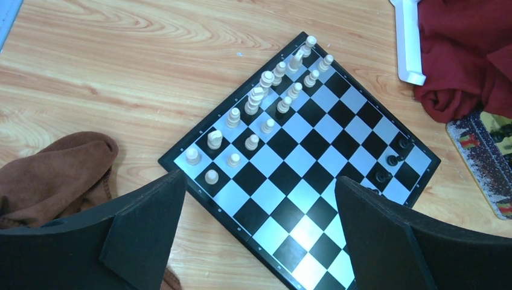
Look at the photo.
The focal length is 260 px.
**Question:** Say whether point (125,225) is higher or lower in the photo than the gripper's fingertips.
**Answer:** lower

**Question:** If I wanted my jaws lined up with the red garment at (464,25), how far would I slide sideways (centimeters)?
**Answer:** 28 to the right

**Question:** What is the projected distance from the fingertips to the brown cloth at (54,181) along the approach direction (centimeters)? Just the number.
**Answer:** 6

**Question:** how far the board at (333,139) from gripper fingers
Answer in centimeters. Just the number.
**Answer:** 23

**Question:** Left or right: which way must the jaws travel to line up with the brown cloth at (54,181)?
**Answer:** left

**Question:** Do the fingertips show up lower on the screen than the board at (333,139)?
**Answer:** yes

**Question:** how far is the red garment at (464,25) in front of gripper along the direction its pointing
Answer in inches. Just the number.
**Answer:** 11

